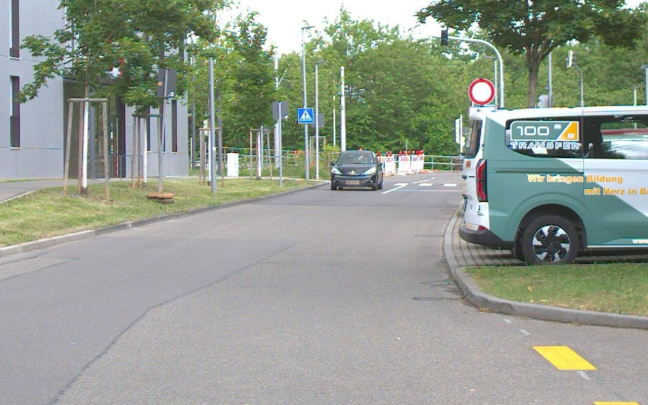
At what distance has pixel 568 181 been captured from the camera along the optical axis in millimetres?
24120

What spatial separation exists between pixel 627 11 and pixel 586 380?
3200cm

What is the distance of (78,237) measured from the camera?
1204 inches

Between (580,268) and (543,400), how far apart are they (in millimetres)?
12037

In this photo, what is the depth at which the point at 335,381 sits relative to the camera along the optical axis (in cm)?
1275

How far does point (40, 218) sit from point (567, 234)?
11.6m

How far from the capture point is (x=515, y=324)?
17133mm

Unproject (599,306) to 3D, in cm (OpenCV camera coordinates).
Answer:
(247, 93, 1815)

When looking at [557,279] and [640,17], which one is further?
[640,17]

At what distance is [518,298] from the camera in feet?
63.1

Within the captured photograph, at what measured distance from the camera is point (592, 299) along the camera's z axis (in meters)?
18.7

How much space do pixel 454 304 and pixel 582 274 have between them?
10.4ft

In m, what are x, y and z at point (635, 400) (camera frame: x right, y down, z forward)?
(1.80, 1.14, 11.75)

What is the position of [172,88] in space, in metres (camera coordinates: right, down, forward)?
(-3.84, -2.87, 50.88)

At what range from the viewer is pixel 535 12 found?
145 feet

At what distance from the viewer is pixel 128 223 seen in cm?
3448

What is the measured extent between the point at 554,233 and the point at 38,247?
7465 mm

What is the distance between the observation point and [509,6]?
145ft

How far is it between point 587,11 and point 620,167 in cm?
2019
